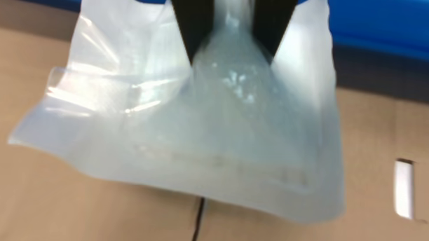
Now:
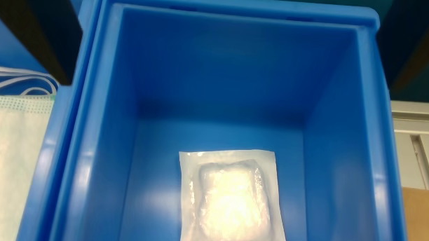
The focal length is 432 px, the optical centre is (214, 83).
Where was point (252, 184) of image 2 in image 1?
out of view
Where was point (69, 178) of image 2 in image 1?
out of view
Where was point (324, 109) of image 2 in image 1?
out of view
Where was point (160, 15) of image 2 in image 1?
out of view
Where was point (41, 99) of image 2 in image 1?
out of view
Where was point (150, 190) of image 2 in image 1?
out of view
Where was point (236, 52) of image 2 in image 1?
out of view
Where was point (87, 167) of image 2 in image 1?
out of view
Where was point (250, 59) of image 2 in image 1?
out of view
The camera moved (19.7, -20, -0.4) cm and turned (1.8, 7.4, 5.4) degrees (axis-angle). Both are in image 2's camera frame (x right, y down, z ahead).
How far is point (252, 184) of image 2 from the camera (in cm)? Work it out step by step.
Match in image 1: out of view, so can't triangulate
Estimated depth ≈ 28.2 cm
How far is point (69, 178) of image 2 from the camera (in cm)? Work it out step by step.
Match in image 1: out of view, so can't triangulate
Estimated depth ≈ 19.0 cm
